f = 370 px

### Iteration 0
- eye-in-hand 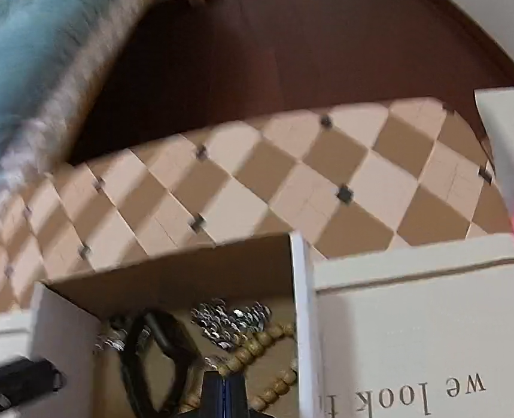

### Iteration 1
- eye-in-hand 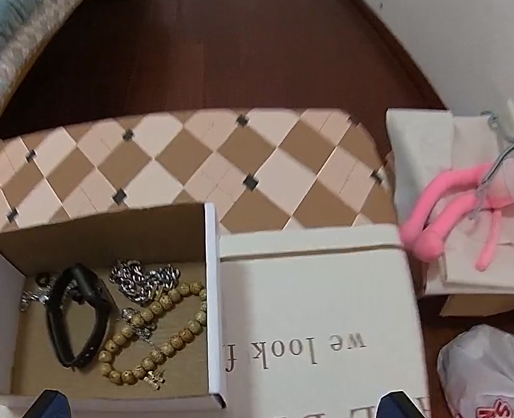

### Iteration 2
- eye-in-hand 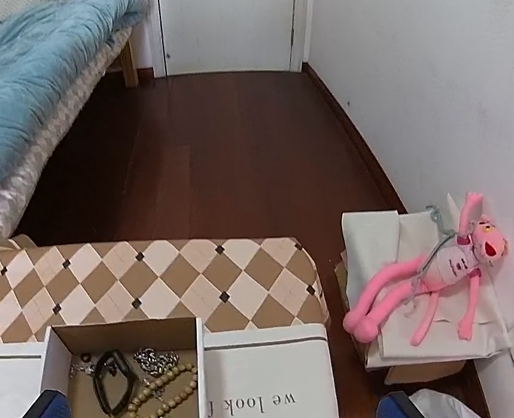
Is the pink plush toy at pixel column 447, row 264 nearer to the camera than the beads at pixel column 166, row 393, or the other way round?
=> beads
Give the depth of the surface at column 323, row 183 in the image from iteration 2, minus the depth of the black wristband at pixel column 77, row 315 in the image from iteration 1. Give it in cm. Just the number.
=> 119
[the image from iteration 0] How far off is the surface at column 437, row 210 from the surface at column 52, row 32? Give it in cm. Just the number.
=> 71
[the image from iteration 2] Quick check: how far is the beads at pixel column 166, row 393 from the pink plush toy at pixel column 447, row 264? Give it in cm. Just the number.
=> 68
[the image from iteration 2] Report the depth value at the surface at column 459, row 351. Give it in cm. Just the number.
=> 69
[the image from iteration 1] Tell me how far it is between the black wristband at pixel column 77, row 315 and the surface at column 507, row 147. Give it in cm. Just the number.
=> 77
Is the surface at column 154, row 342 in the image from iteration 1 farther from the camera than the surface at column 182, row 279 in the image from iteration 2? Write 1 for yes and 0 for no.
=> 0
